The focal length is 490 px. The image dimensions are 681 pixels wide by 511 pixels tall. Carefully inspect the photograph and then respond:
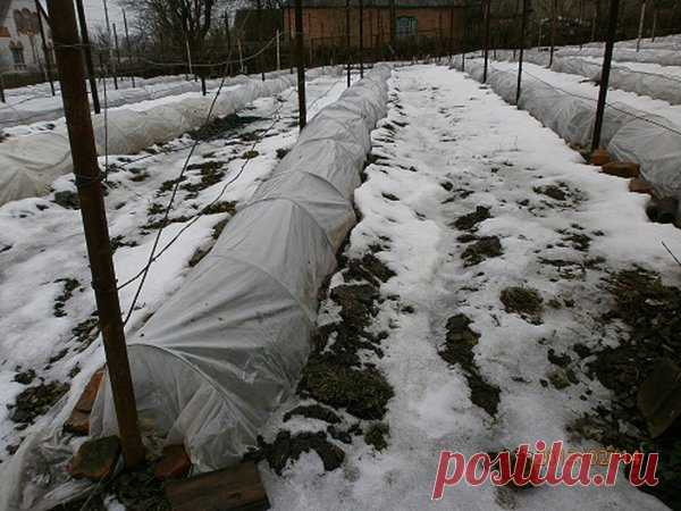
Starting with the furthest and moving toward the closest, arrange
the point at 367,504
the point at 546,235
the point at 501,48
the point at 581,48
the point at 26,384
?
the point at 501,48
the point at 581,48
the point at 546,235
the point at 26,384
the point at 367,504

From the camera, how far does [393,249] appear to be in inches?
213

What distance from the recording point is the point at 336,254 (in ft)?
16.4

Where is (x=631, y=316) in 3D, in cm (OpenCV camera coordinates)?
(239, 50, 400)

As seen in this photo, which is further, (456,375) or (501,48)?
(501,48)

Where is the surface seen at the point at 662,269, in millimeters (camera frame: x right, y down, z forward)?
(2958, 130, 4492)

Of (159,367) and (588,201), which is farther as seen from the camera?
(588,201)

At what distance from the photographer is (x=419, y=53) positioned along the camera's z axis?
37.2 metres

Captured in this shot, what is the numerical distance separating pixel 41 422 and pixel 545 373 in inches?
143

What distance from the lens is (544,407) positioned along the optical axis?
10.9ft

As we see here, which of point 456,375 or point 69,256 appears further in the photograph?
point 69,256

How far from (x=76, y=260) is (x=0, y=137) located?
599cm

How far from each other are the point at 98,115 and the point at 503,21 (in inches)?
1411

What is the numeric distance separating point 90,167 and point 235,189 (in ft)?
18.4

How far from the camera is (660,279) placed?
4.34m

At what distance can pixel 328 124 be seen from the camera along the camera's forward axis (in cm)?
775

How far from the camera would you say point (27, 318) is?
484cm

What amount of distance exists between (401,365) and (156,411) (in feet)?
5.92

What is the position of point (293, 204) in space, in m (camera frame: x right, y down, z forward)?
(-0.43, -0.46, 4.49)

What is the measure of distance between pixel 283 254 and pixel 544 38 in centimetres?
4050

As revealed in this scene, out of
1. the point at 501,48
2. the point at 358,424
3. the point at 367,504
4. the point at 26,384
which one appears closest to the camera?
the point at 367,504

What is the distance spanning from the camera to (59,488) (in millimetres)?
2670

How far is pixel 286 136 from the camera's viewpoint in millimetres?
11055
